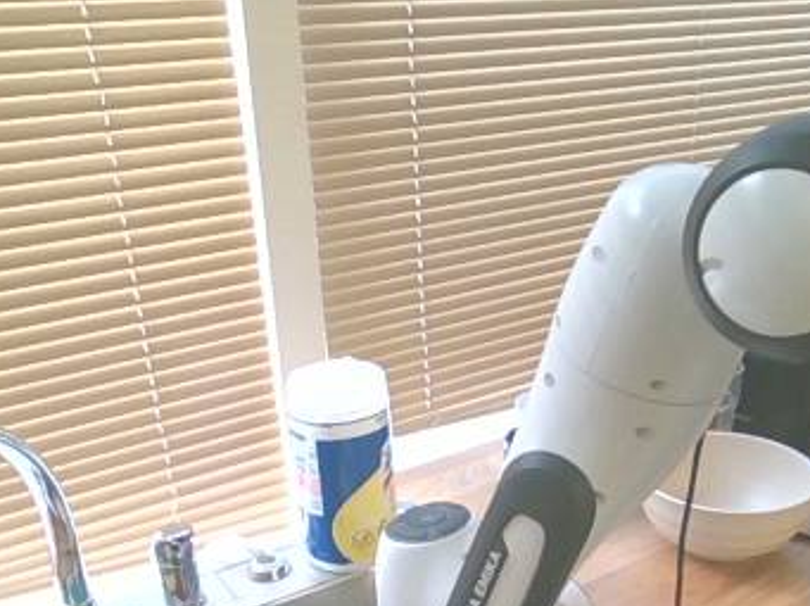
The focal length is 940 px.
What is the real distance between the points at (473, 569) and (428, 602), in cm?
14.1
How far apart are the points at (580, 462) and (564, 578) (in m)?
0.072
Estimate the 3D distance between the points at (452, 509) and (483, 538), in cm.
16.2
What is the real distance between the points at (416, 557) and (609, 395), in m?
0.231
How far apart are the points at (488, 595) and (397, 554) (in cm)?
14.4
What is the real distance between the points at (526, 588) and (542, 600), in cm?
1.2
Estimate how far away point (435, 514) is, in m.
0.733
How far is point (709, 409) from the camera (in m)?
0.549
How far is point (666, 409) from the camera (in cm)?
53.1
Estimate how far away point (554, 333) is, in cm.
56.6
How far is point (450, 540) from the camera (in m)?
0.703
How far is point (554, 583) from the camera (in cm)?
55.8
